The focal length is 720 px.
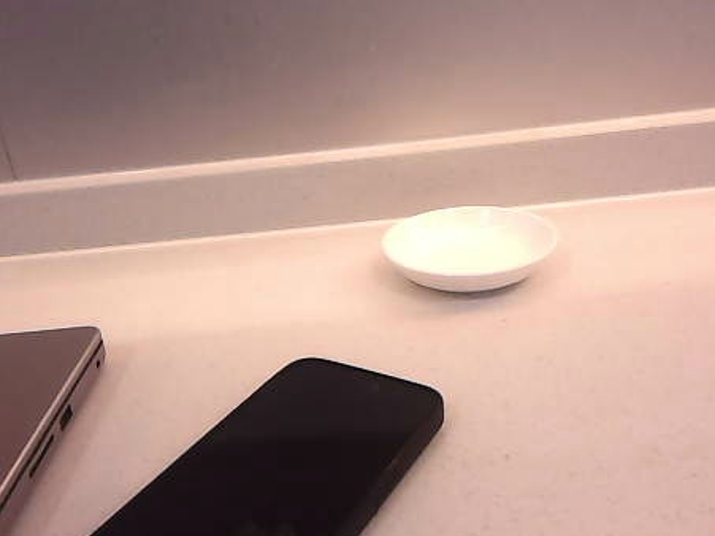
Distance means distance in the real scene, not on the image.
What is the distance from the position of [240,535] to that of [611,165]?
14.85 inches

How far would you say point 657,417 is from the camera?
29.4 centimetres

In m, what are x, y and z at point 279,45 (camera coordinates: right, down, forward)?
(-0.052, -0.149, 0.485)

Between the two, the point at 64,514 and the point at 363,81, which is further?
the point at 363,81

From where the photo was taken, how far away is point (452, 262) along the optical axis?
431 mm

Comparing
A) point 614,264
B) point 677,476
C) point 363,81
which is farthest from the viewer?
point 363,81

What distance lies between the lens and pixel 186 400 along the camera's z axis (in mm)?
336

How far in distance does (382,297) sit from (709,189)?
0.861 ft

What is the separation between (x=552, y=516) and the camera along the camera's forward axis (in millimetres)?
251

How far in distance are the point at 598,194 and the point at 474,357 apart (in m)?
0.225

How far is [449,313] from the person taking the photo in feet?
1.275

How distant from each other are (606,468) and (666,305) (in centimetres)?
13.5

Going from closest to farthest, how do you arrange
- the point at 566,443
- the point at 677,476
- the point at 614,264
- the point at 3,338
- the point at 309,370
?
the point at 677,476 < the point at 566,443 < the point at 309,370 < the point at 3,338 < the point at 614,264

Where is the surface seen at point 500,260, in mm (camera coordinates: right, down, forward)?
(84, -4, 427)

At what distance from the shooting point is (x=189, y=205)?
1.689 feet

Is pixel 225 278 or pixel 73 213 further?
pixel 73 213

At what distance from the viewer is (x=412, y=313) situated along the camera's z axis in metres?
0.393

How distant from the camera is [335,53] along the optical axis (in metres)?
0.488

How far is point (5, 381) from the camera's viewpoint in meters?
0.329

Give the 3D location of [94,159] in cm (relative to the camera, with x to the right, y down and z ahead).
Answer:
(-18.9, -7.8, 51.5)

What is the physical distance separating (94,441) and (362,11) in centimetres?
31.7

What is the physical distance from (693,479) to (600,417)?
0.144 feet

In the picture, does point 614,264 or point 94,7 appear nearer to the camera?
point 614,264
